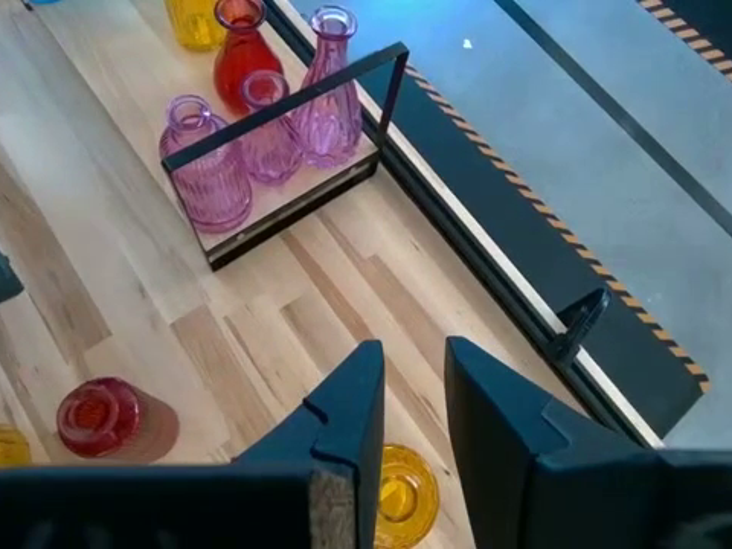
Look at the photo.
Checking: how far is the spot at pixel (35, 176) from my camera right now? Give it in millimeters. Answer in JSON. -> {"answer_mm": 492}
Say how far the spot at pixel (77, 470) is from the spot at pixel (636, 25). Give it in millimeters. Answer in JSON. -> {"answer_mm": 2429}
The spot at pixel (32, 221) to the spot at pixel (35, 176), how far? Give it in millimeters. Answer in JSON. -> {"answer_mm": 51}
